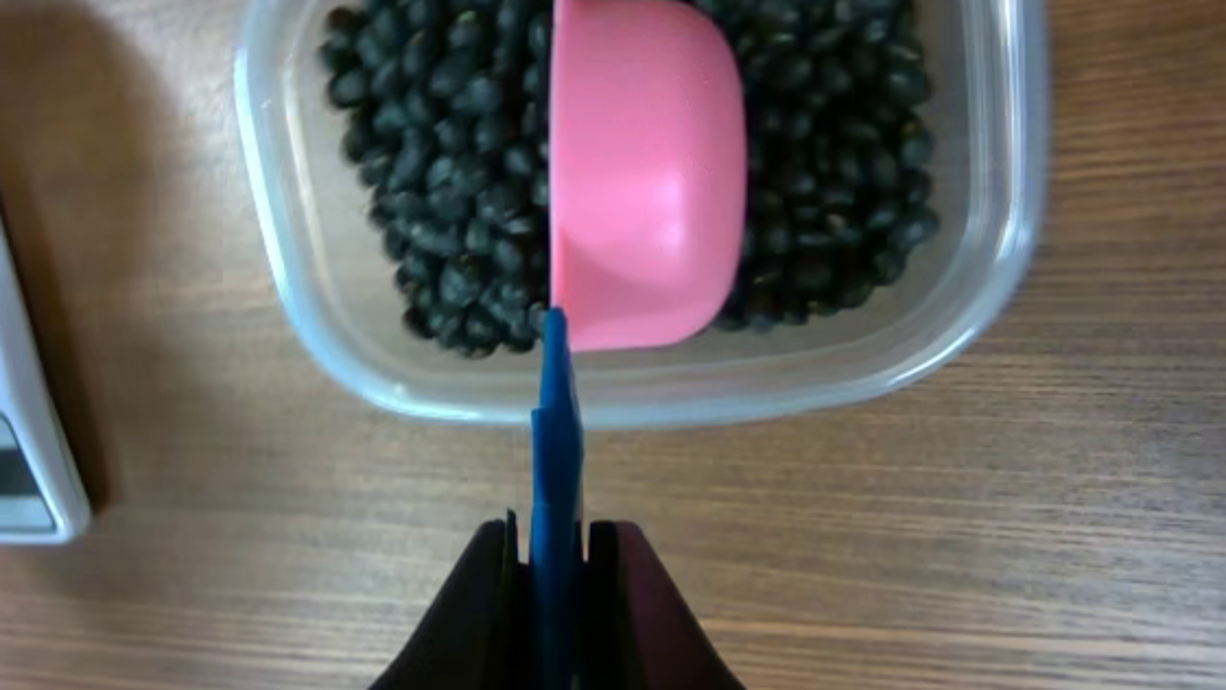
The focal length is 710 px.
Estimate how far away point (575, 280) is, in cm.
12.4
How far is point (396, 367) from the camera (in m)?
0.170
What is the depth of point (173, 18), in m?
0.244
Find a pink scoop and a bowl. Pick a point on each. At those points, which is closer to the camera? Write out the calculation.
Pink scoop: at (647, 127), depth ≈ 11.8 cm
Bowl: at (739, 376), depth ≈ 15.0 cm
Comparison: 11.8 < 15.0
Closer: pink scoop
